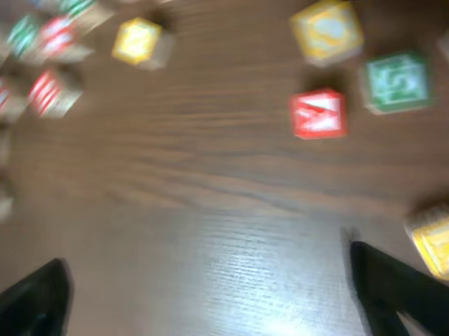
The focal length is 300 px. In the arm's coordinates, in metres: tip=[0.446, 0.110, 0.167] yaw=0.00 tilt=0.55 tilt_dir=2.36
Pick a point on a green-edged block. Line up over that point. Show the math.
Green-edged block: at (397, 74)
Spot straight below the gripper: (283, 198)
Gap right in the picture ≈ 0.073 m
Gap up in the picture ≈ 0.089 m
Picture right, in the arm's axes = (cos(yaw), sin(yaw)) = (cos(0.00), sin(0.00)) = (1.000, 0.000)
Picture up, in the arm's axes = (-sin(yaw), cos(yaw)) = (0.000, 1.000)
Move = gap right · picture right + gap up · picture up = 0.073 · (1.000, 0.000) + 0.089 · (0.000, 1.000) = (0.073, 0.089) m
New position = tip + move = (0.446, 0.110) + (0.073, 0.089) = (0.519, 0.199) m
Distance to move = √(0.073² + 0.089²) = 0.115 m
Lined up before moving (within 0.02 m)? 0.115 ≥ 0.02, so no
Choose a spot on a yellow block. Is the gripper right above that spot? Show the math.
Yellow block: at (139, 33)
Spot straight below the gripper: (283, 198)
Gap right in the picture ≈ -0.116 m
Gap up in the picture ≈ 0.139 m
Picture right, in the arm's axes = (cos(yaw), sin(yaw)) = (cos(0.00), sin(0.00)) = (1.000, 0.000)
Picture up, in the arm's axes = (-sin(yaw), cos(yaw)) = (0.000, 1.000)
Move = gap right · picture right + gap up · picture up = -0.116 · (1.000, 0.000) + 0.139 · (0.000, 1.000) = (-0.116, 0.139) m
New position = tip + move = (0.446, 0.110) + (-0.116, 0.139) = (0.330, 0.249) m
Distance to move = √((-0.116)² + 0.139²) = 0.181 m
Lined up (within 0.02 m)? 0.181 ≥ 0.02, so no
